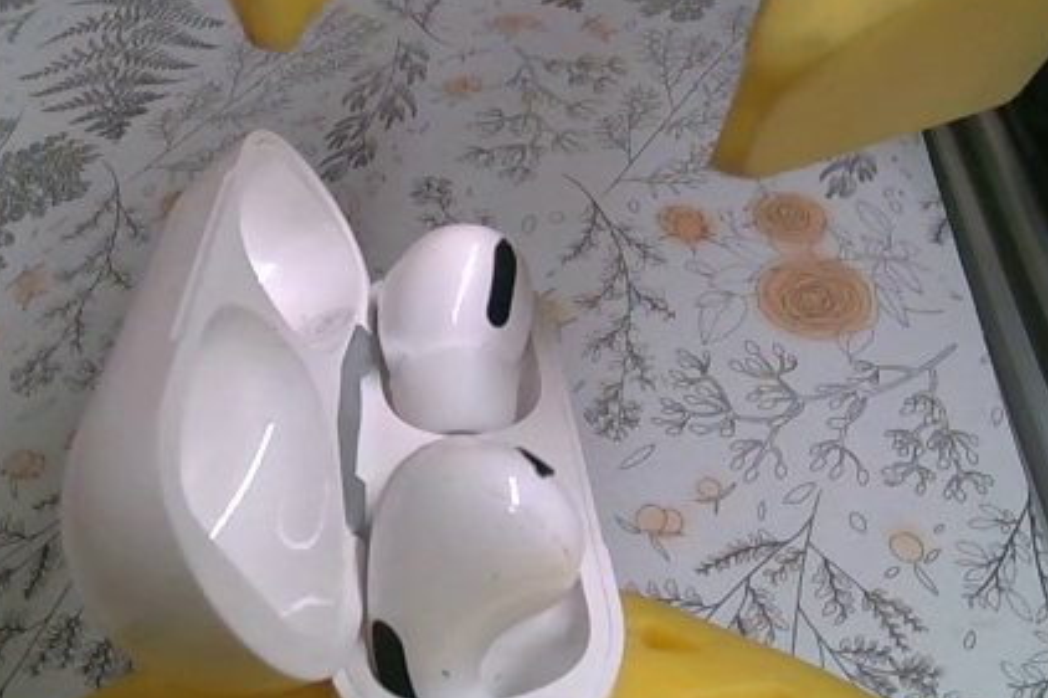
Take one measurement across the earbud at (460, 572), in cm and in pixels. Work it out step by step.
Actual size ~ 1.5 cm
Edges: (368, 554), (565, 593)
Apparent size = sqrt((565 - 368)**2 + (593 - 554)**2) = 201 px
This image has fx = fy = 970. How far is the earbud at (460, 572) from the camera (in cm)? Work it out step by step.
Depth = focal length * actual size / apparent size = 970 * 1.5 / 201 = 7.2 cm
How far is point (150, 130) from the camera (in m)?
0.44
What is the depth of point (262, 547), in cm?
6.6
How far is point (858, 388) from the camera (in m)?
0.30
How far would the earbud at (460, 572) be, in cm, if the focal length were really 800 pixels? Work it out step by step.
Depth = focal length * actual size / apparent size = 800 * 1.5 / 201 = 6.0 cm
